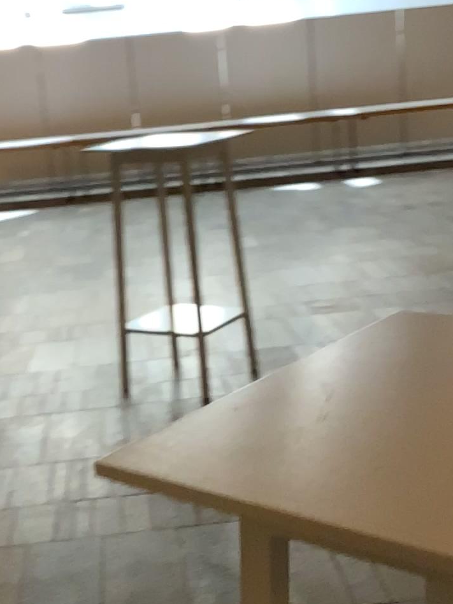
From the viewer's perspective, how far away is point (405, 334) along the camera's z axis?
127 centimetres

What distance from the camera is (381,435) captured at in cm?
96

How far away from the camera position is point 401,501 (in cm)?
82

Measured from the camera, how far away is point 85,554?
3.28 meters

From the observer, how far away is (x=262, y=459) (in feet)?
3.06

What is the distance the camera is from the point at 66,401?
472 cm

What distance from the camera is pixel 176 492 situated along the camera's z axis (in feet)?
3.02
